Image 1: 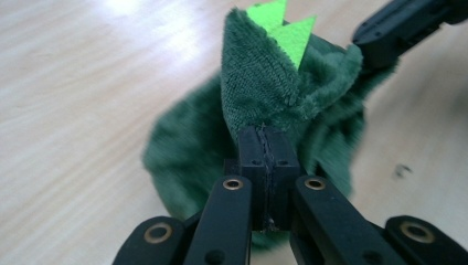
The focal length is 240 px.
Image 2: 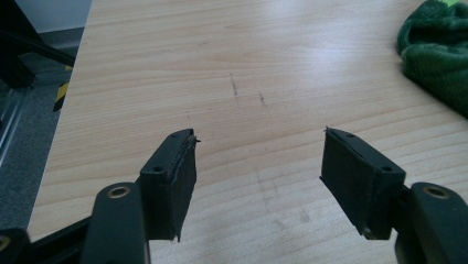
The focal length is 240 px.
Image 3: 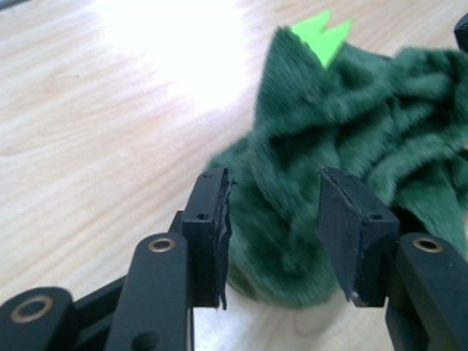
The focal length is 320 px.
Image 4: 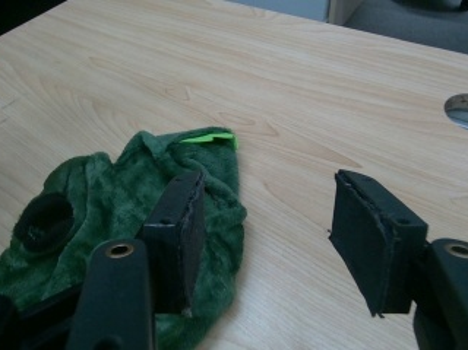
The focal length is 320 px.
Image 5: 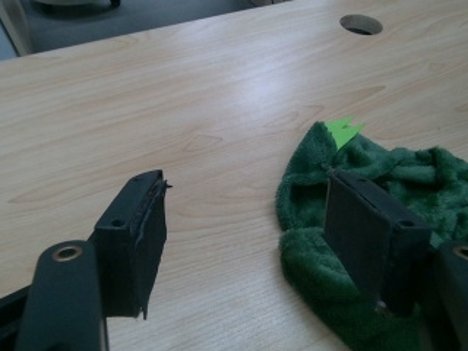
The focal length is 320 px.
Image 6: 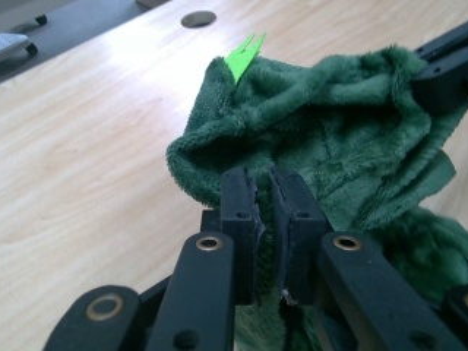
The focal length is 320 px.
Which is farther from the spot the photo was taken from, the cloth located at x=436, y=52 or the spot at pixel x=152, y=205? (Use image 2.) the cloth located at x=436, y=52
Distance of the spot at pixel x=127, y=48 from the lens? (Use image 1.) approximately 27.1 cm
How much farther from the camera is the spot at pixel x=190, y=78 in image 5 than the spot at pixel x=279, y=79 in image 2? 8.1 cm
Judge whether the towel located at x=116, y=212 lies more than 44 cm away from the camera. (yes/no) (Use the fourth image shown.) no
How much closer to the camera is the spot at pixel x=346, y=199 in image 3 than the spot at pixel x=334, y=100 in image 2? 11.7 cm
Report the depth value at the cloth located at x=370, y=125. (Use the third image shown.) approximately 15.1 cm
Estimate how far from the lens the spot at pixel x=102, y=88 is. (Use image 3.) approximately 28.6 cm
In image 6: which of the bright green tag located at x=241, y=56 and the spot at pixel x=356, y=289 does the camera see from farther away the bright green tag located at x=241, y=56
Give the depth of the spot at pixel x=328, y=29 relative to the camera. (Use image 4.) approximately 36.0 cm
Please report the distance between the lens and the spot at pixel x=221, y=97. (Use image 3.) approximately 26.8 cm
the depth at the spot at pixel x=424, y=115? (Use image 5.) approximately 28.7 cm
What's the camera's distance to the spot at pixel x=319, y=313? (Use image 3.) approximately 16.6 cm
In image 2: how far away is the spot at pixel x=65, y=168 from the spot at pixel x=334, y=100 approximately 21.3 cm
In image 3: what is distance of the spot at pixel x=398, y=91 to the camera approximately 15.1 cm
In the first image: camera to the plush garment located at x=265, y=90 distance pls approximately 10.4 cm
